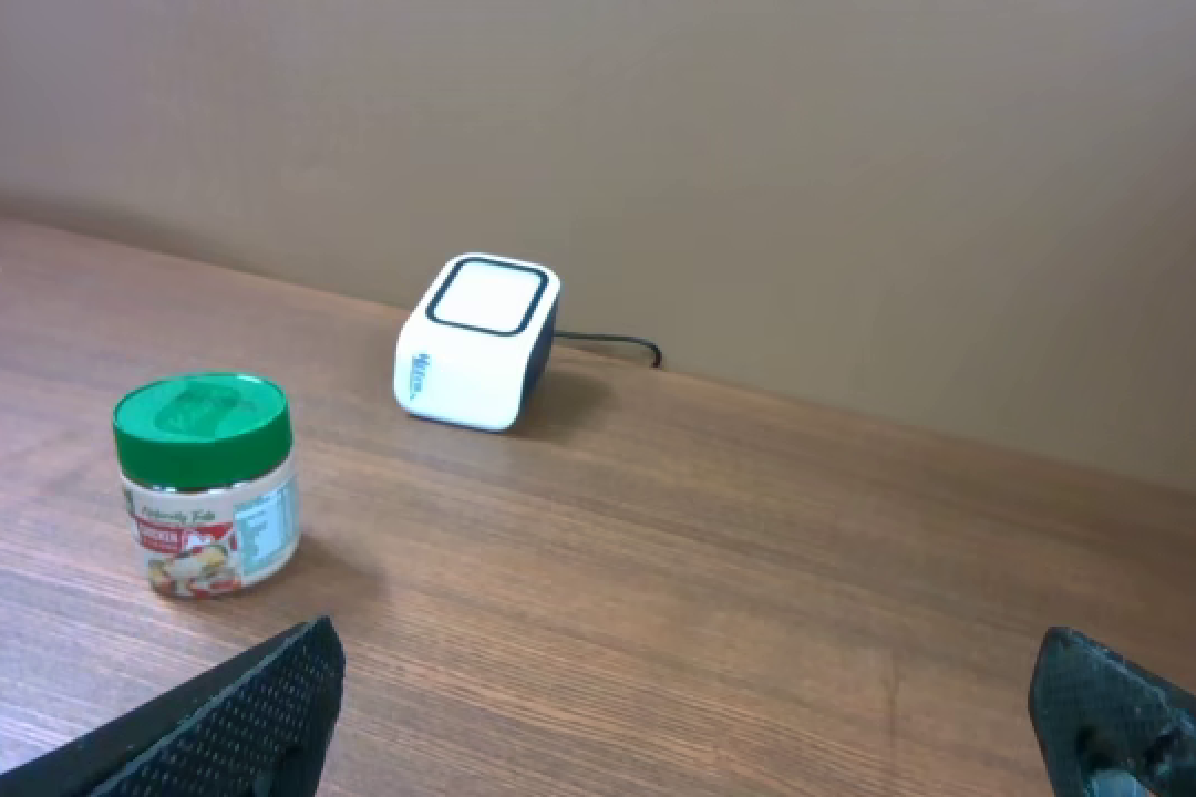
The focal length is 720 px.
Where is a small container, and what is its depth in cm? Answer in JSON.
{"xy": [202, 435], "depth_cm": 29.5}
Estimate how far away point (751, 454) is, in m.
0.532
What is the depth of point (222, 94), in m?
0.620
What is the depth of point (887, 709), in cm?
33.4
